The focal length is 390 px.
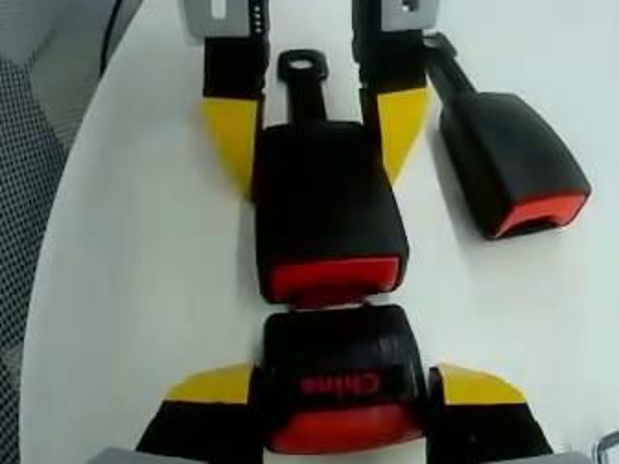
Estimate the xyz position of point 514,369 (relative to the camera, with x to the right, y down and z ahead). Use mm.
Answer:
(83, 58, 137)

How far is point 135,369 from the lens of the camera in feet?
0.445

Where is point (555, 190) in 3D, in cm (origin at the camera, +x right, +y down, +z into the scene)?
(10.0, -1.6, 13.6)

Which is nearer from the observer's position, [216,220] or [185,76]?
[216,220]

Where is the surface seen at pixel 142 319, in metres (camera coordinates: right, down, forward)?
(-0.068, 0.036, 0.146)

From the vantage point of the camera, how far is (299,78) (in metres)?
0.192

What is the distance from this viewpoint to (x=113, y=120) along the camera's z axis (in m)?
0.202

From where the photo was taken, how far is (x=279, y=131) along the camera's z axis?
6.11 inches

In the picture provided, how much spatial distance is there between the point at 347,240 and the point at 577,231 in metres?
0.132

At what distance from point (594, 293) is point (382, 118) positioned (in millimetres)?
135

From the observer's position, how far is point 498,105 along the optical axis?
0.161m

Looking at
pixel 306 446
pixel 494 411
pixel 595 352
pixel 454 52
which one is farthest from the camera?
pixel 454 52

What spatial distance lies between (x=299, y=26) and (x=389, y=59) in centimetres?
13.3

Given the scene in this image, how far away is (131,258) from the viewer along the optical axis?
6.29 inches

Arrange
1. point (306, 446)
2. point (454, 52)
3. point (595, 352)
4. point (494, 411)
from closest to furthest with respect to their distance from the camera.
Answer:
point (494, 411) → point (306, 446) → point (595, 352) → point (454, 52)

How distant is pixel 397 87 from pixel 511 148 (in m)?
0.056

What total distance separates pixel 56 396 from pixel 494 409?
157mm

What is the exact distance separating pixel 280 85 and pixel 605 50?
10.61 inches

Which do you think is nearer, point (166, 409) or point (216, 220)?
point (166, 409)

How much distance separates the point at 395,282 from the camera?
13.3 centimetres

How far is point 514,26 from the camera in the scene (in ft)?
0.778

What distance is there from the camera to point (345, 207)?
0.438 feet

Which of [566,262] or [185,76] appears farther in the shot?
[185,76]
